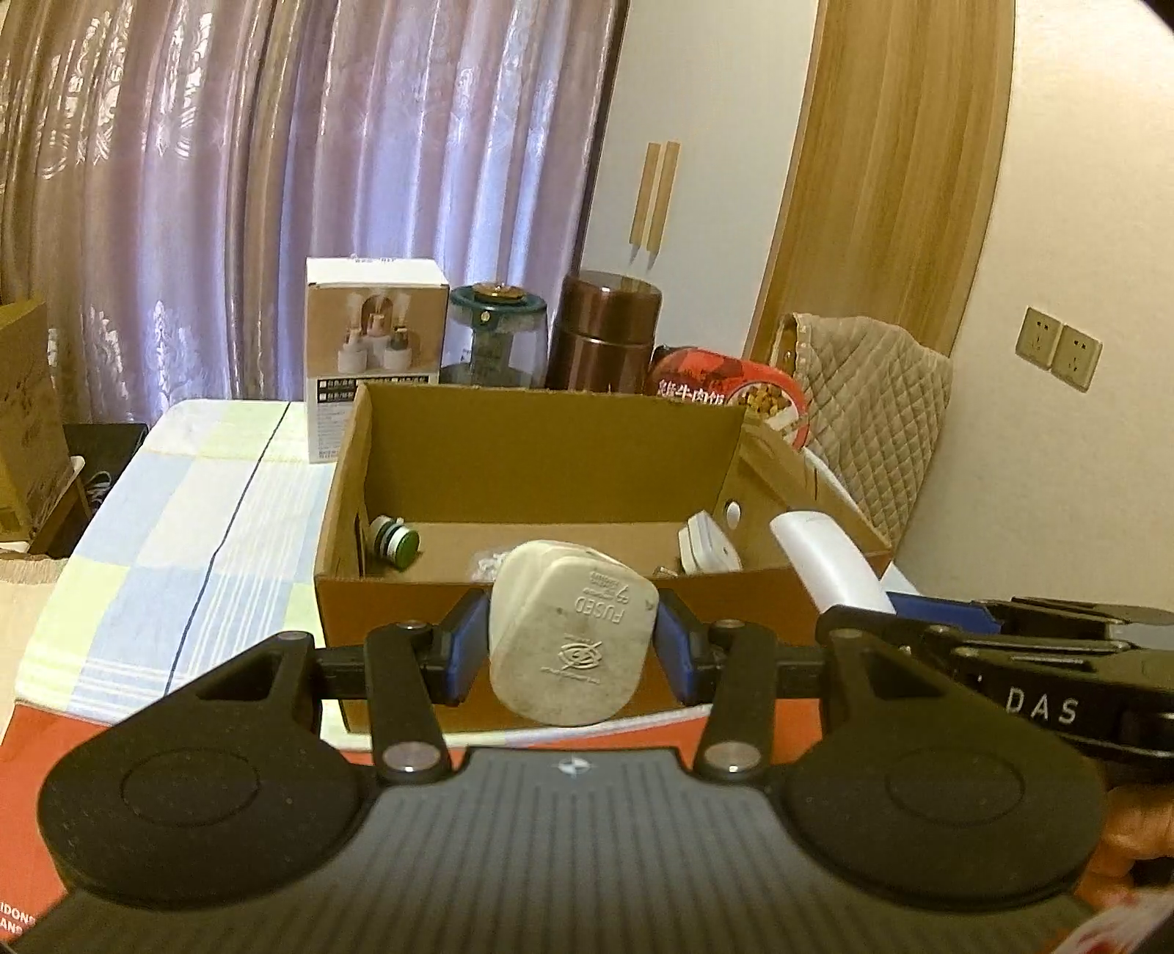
Question: the cream fused plug adapter seen at <572, 617>, width
Reply in plain English.
Answer: From the image, the width of the cream fused plug adapter seen at <572, 617> is estimated at 4.2 centimeters.

Question: quick check: the cardboard box seen at <486, 468> or the cream fused plug adapter seen at <572, 617> closer to cam? Reply in plain English.
Answer: Of the cardboard box seen at <486, 468> and the cream fused plug adapter seen at <572, 617>, the shallower in depth is the cream fused plug adapter.

